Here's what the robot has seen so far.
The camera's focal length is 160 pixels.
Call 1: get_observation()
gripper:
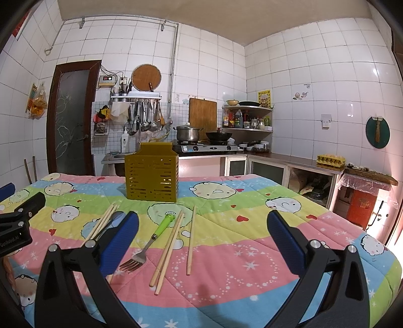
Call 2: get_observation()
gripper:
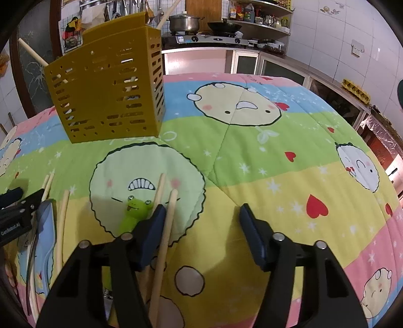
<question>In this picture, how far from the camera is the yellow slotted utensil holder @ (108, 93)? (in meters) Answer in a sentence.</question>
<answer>The camera is 0.14 m from the yellow slotted utensil holder @ (108, 93).</answer>
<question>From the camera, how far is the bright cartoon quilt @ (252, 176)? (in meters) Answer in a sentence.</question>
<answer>It's 0.14 m away.</answer>
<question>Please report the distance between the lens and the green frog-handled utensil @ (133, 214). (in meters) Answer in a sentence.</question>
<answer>The depth is 0.11 m.</answer>
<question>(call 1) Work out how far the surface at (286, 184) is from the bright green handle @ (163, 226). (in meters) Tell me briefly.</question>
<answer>Estimated: 1.40 m.</answer>
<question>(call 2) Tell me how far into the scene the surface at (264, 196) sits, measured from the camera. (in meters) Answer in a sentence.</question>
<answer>It's about 0.13 m away.</answer>
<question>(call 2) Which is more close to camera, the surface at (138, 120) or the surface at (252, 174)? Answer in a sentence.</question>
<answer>The surface at (252, 174) is closer.</answer>
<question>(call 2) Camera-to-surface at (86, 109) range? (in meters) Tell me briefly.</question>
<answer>Estimated at 0.14 m.</answer>
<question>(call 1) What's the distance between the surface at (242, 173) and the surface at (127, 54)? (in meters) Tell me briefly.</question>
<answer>Roughly 2.07 m in a straight line.</answer>
